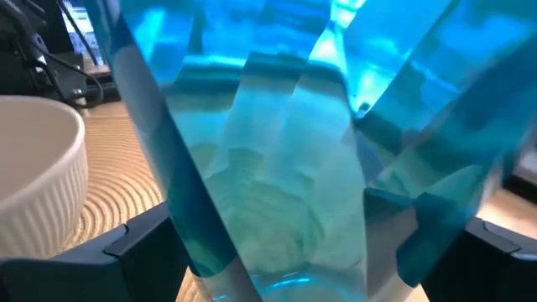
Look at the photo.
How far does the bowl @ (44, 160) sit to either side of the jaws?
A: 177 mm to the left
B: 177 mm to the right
A
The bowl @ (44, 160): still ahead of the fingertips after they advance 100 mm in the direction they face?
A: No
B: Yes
A
